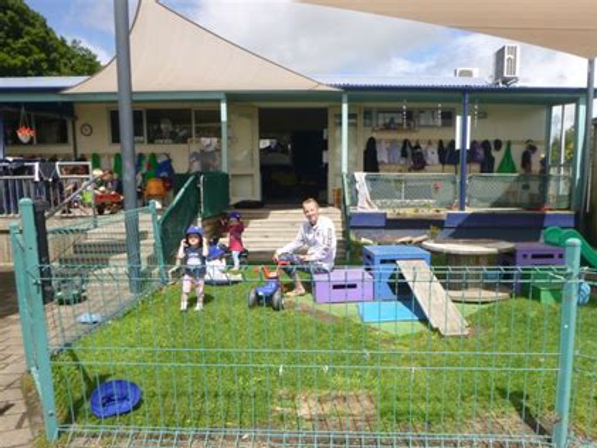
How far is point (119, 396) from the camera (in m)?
3.82
